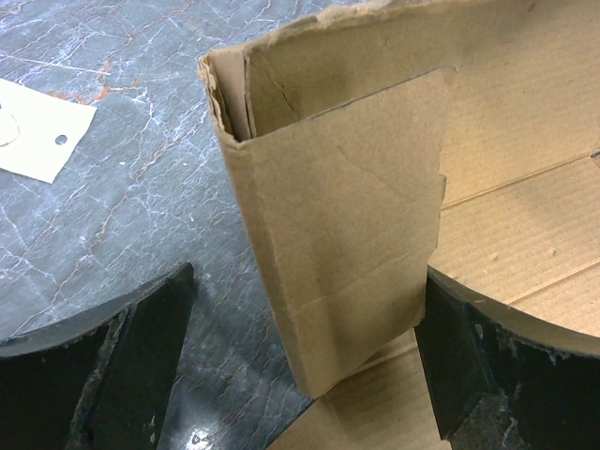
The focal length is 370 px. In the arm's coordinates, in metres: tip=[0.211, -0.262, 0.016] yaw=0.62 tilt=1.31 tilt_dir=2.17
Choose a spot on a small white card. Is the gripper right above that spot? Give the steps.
Small white card: at (42, 127)
Where the gripper would land: (300, 273)
Error right in the image ≈ -0.125 m
Error up in the image ≈ 0.074 m
Image right, in the arm's axes = (cos(yaw), sin(yaw)) = (cos(0.62), sin(0.62)) = (0.814, 0.581)
Image up, in the arm's axes = (-sin(yaw), cos(yaw)) = (-0.581, 0.814)
Move = error right × image right + error up × image up = -0.125 × (0.814, 0.581) + 0.074 × (-0.581, 0.814) = (-0.145, -0.012) m
New position = tip + move = (0.211, -0.262) + (-0.145, -0.012) = (0.066, -0.274) m
Distance to move = √((-0.145)² + (-0.012)²) = 0.145 m
Lined up (within 0.02 m)? 0.145 ≥ 0.02, so no
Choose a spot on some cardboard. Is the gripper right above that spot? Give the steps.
Cardboard: at (517, 150)
Where the gripper would land: (300, 273)
Error right in the image ≈ 0.095 m
Error up in the image ≈ 0.052 m
Image right, in the arm's axes = (cos(yaw), sin(yaw)) = (cos(0.62), sin(0.62)) = (0.814, 0.581)
Image up, in the arm's axes = (-sin(yaw), cos(yaw)) = (-0.581, 0.814)
Move = error right × image right + error up × image up = 0.095 × (0.814, 0.581) + 0.052 × (-0.581, 0.814) = (0.047, 0.098) m
New position = tip + move = (0.211, -0.262) + (0.047, 0.098) = (0.258, -0.164) m
Distance to move = √(0.047² + 0.098²) = 0.109 m
Lined up (within 0.02 m)? 0.109 ≥ 0.02, so no
